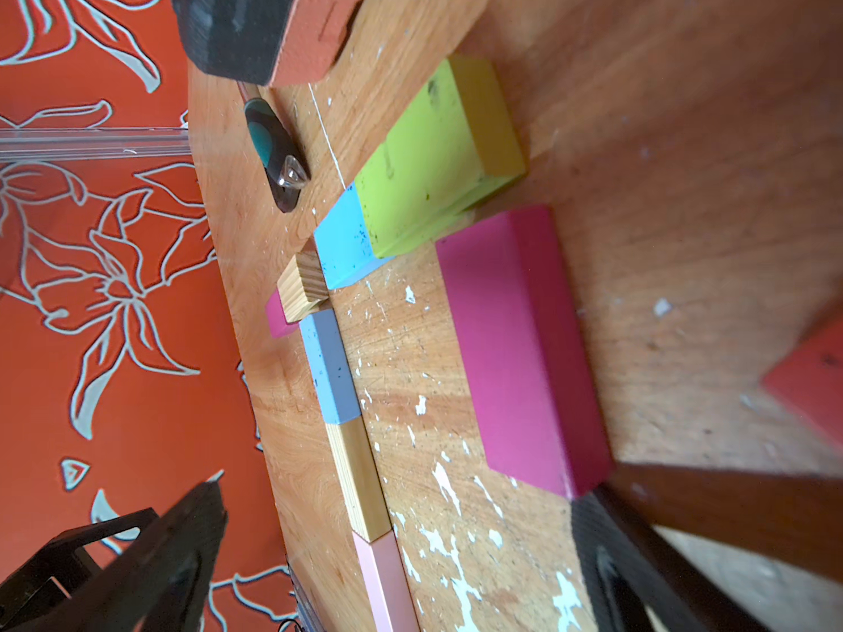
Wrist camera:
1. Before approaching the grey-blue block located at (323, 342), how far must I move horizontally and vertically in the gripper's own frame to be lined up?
1.8 inches to the left, 1.5 inches down.
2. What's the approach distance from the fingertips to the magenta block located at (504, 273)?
Approx. 0.6 inches.
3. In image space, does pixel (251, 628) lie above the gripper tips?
No.
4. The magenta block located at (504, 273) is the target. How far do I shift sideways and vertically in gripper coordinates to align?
0.9 inches to the right, 2.0 inches up.
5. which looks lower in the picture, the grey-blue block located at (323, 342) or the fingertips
The fingertips.
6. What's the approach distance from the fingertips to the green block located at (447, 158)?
Approx. 1.4 inches.
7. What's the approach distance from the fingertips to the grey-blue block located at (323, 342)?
Approx. 4.8 inches.
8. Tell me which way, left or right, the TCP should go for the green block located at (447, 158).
Right.
